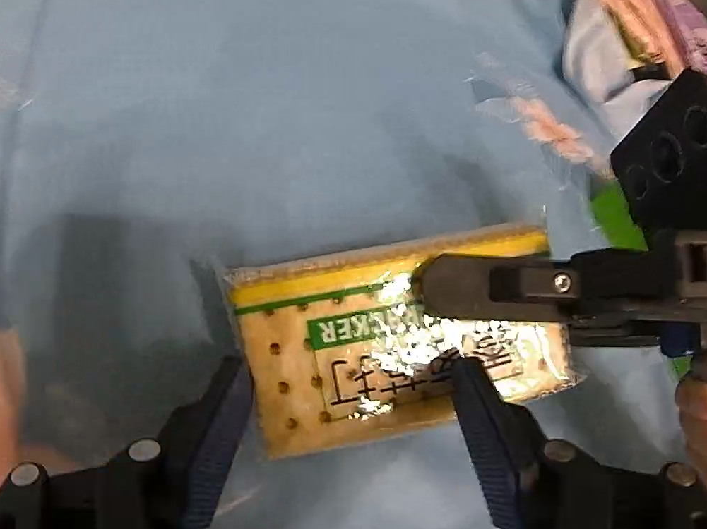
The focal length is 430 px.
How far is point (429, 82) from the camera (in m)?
0.336
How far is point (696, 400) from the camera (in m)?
0.131
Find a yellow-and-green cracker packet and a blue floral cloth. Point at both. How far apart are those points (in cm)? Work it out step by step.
Yellow-and-green cracker packet: pixel (287, 360), depth ≈ 11.6 cm
Blue floral cloth: pixel (217, 78), depth ≈ 21.3 cm
Gap in the image plane ≈ 13.8 cm
Depth gap = 21.3 - 11.6 = 9.7 cm
Straight-line distance = sqrt(gap in the image plane^2 + depth gap^2) = sqrt(13.8^2 + 9.7^2) = 16.9 cm
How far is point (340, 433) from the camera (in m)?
0.117
